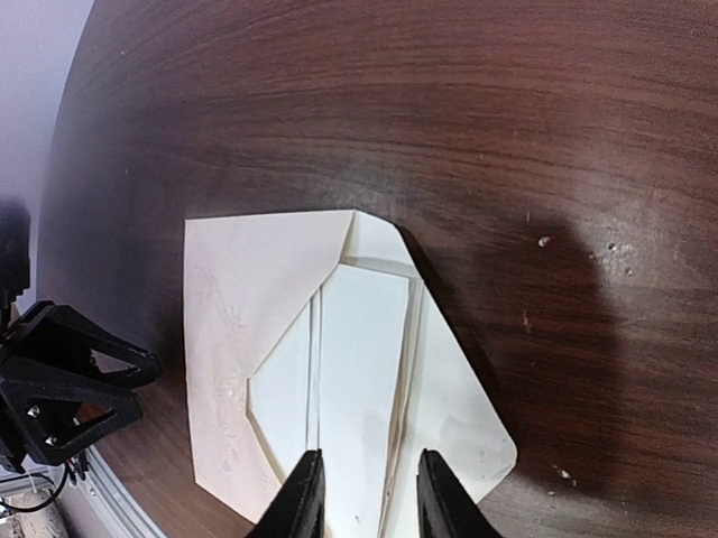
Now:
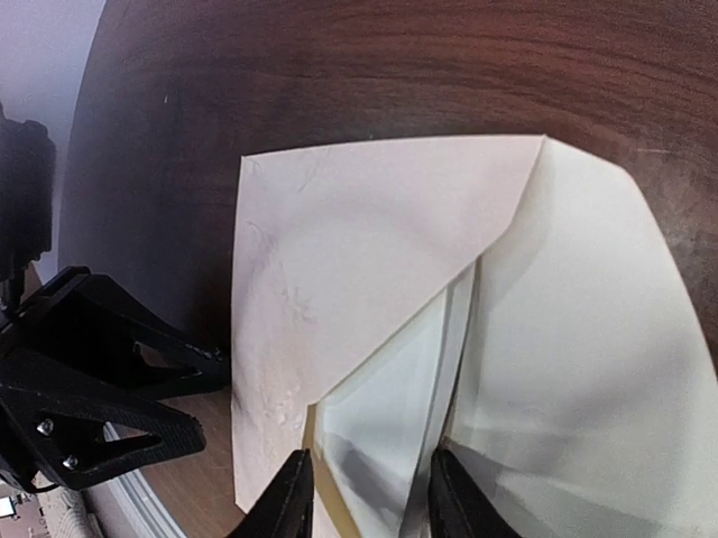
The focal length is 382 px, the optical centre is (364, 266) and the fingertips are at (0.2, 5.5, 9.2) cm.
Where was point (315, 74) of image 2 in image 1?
[222, 163]
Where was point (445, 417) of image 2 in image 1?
[317, 373]
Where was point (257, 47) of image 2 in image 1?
[187, 139]
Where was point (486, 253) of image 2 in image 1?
[327, 279]
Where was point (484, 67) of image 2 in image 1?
[308, 158]
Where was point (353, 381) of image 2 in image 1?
[269, 359]
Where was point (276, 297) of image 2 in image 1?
[219, 314]
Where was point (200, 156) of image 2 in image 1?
[153, 218]
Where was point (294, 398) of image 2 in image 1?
[237, 377]
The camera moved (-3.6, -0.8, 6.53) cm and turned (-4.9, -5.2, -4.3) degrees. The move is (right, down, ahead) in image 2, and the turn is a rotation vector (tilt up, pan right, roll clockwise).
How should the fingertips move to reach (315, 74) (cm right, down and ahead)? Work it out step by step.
In image 1: (222, 163)
Lens distortion: too large to triangulate
Depth ≈ 11.8 cm
Right of the camera ≈ -1.7 cm
Down from the camera ≈ -6.6 cm
Offset = (right, down, depth) − fingertips = (-1.7, -6.6, 11.8) − (0.2, 5.5, 9.2) = (-1.9, -12.1, 2.6) cm
Between the fingers? no
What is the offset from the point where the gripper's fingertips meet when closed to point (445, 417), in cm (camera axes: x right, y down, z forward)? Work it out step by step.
In image 1: (317, 373)
Lens distortion: too large to triangulate
Depth ≈ 9.3 cm
Right of the camera ≈ 2.1 cm
Down from the camera ≈ 3.9 cm
Offset = (right, down, depth) − fingertips = (2.1, 3.9, 9.3) − (0.2, 5.5, 9.2) = (1.9, -1.6, 0.1) cm
Between the fingers? maybe
